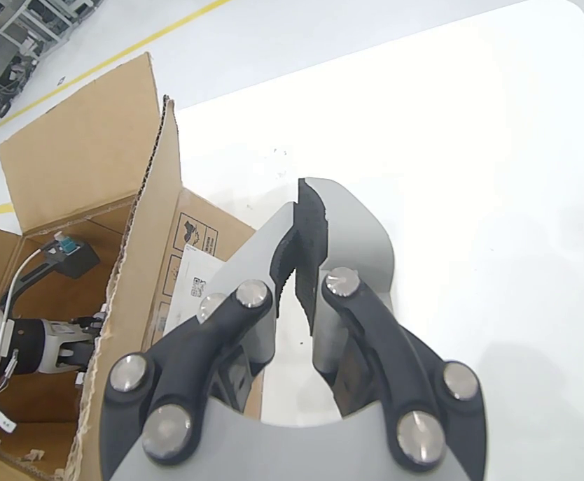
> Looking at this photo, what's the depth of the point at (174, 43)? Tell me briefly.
2.32 m, roughly.
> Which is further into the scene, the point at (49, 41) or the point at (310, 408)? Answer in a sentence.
It's the point at (49, 41).
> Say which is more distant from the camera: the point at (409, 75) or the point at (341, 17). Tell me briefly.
Farther: the point at (341, 17)
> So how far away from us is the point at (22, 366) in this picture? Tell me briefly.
Around 0.34 m.
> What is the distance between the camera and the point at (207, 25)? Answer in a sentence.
Its depth is about 2.16 m.
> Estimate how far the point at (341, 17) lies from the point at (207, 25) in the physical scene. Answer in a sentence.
The distance is about 1.14 m.
